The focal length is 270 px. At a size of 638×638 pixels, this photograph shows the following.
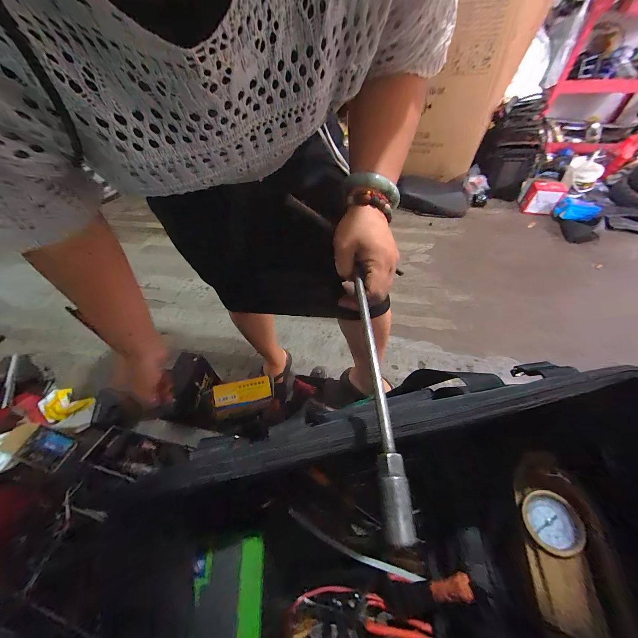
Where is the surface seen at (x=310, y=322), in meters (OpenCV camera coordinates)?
(-0.037, 0.014, 1.101)

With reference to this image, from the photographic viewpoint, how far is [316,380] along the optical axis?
85.2 cm

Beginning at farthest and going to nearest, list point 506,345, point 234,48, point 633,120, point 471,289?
point 633,120 → point 471,289 → point 506,345 → point 234,48

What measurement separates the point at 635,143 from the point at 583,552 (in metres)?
2.514

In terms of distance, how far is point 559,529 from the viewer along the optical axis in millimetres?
281

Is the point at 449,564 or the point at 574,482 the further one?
the point at 449,564

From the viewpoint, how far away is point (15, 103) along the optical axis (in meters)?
0.163

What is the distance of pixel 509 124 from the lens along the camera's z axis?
1.486 metres

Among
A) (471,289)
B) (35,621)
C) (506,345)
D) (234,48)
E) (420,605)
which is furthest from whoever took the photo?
(471,289)

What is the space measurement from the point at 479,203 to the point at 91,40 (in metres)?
1.855

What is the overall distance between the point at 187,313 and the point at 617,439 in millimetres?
1217

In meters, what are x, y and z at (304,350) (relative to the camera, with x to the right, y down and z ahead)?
(-0.058, 0.120, 1.030)

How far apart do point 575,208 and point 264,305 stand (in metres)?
1.771

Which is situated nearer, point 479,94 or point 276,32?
point 276,32

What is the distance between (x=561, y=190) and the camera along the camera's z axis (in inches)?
58.10

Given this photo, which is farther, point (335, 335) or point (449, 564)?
point (335, 335)

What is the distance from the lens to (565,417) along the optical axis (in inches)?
11.86

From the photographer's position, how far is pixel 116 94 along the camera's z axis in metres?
0.172

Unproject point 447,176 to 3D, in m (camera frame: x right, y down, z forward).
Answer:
(0.747, -0.824, 1.553)

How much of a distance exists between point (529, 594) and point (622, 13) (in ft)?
8.600

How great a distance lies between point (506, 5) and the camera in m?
1.129

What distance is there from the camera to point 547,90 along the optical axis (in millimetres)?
1579

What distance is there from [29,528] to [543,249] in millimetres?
2161
